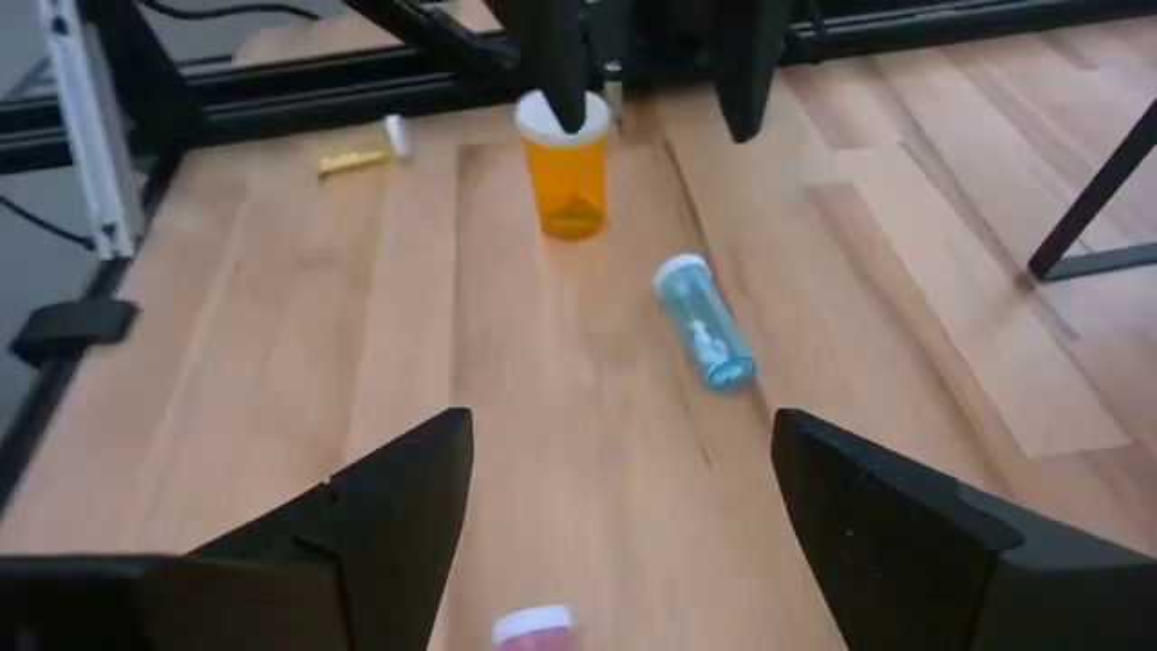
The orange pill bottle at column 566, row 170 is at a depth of 29.4 centimeters.
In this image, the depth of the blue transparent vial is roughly 27.5 centimeters.
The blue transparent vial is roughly 2.5 centimeters across.
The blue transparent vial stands 2.4 centimeters high.
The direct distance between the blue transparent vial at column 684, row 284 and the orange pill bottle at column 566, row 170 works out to 8.3 centimeters.
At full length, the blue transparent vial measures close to 6.6 centimeters.
